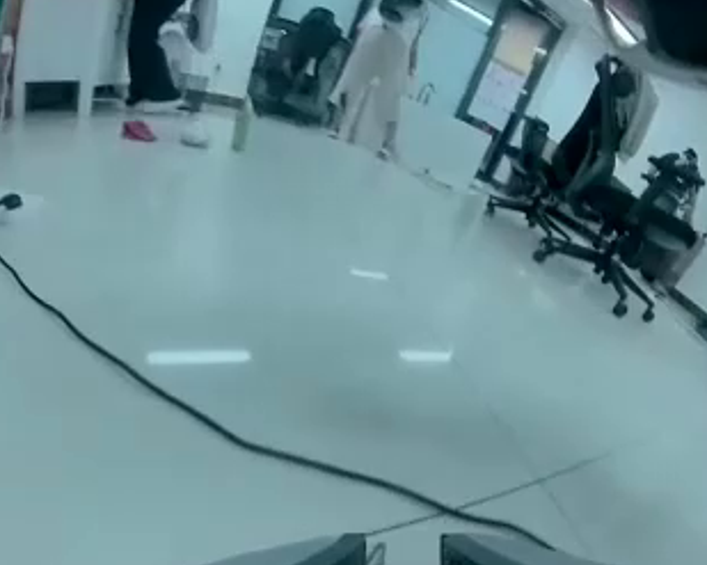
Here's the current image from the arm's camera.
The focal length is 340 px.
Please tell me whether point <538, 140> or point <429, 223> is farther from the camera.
Point <538, 140>

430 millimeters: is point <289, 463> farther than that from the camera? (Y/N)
N

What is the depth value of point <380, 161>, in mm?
2636 millimeters

